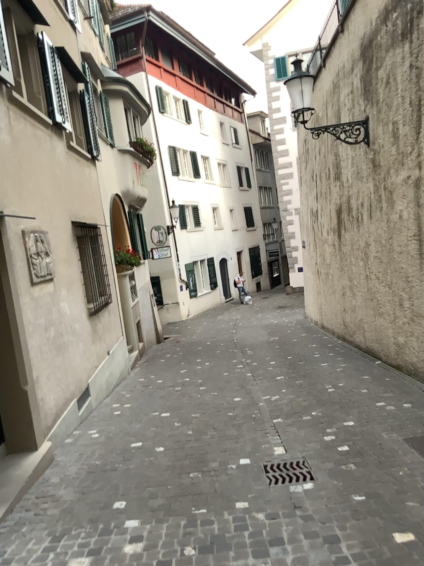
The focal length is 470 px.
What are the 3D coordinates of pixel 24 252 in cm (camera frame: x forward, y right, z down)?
(486, -195, -30)

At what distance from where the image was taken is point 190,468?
161 inches

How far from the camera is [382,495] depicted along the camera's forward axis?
3.17 metres

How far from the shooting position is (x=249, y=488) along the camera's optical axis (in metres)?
3.57

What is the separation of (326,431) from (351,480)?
1.07 metres

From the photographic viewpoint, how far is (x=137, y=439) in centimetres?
497

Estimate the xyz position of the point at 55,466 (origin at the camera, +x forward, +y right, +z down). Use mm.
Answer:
(4512, -1514, 1776)

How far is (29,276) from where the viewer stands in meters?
4.93

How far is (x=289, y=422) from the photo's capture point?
4941mm

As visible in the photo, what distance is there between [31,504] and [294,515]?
2.10 metres

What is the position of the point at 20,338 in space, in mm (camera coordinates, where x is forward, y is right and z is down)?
(4547, -1868, 550)

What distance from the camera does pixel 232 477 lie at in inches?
150

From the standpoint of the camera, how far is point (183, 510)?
333cm

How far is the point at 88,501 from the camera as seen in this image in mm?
3666
